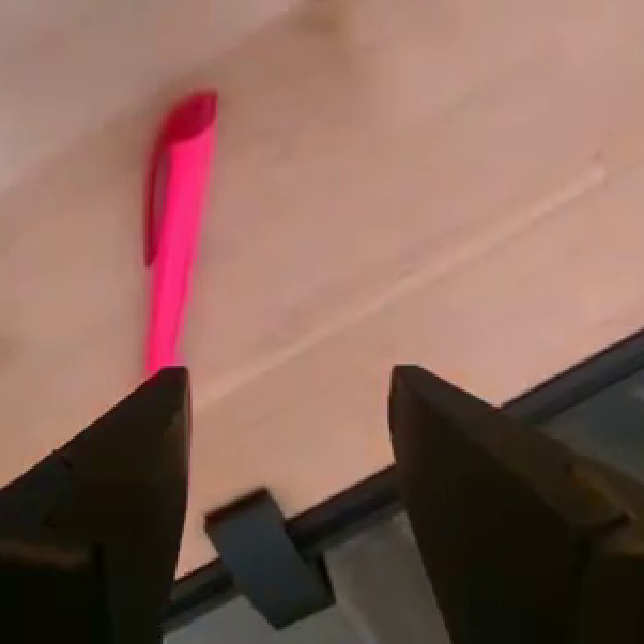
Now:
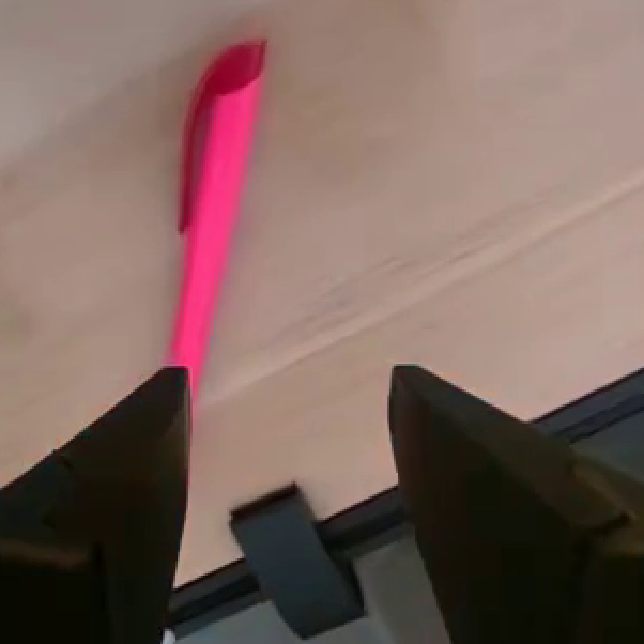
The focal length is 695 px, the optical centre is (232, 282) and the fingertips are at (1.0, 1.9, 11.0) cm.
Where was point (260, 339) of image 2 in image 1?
[224, 358]
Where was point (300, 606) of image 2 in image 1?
[277, 601]
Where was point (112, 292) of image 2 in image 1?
[86, 321]
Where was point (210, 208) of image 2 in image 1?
[174, 242]
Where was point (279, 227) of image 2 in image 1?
[237, 256]
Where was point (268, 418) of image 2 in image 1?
[236, 428]
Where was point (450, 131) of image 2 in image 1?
[387, 164]
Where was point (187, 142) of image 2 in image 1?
[148, 186]
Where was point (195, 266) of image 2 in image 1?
[162, 295]
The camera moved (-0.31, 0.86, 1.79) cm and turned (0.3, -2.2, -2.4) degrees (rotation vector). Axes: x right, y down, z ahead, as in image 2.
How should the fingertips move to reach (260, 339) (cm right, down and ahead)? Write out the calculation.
Same point in image 1: (224, 358)
Lens distortion: small
Corrected for the turn = (224, 358) rotated by (-0.3, 2.2, 2.4) degrees = (247, 362)
Parallax in y = 362 − 339 = 23 px
Pixels from centre = 362 − 282 = 80 px
Depth = (focal length × move down − pixels from centre × move ahead) / parallax = (695 × 0.86 − 80 × 1.79) / 23 = (597.7 − 143.2) / 23 = 454.5 / 23 = 19.8 cm
Right of the camera = (x − centre x) × depth / focal length = (260 − 232) × 19.8 / 695 = 0.8 cm
Down from the camera = (y − centre y) × depth / focal length = (339 − 282) × 19.8 / 695 = 1.6 cm
Offset = (right, down, depth) − fingertips = (0.8, 1.6, 19.8) − (1.0, 1.9, 11.0) = (-0.2, -0.3, 8.8) cm
Is that point where the fingertips would close? no
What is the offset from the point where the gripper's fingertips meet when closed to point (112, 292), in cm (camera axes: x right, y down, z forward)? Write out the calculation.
Same point in image 1: (86, 321)
Lens distortion: small
Corrected for the turn = (86, 321) rotated by (-0.3, 2.2, 2.4) degrees = (112, 319)
Parallax in y = 319 − 292 = 27 px
Pixels from centre = 319 − 282 = 37 px
Depth = (focal length × move down − pixels from centre × move ahead) / parallax = (695 × 0.86 − 37 × 1.79) / 27 = (597.7 − 66.23) / 27 = 531.47 / 27 = 19.7 cm
Right of the camera = (x − centre x) × depth / focal length = (112 − 232) × 19.7 / 695 = -3.4 cm
Down from the camera = (y − centre y) × depth / focal length = (292 − 282) × 19.7 / 695 = 0.3 cm
Offset = (right, down, depth) − fingertips = (-3.4, 0.3, 19.7) − (1.0, 1.9, 11.0) = (-4.4, -1.6, 8.7) cm
Is that point where the fingertips would close? no
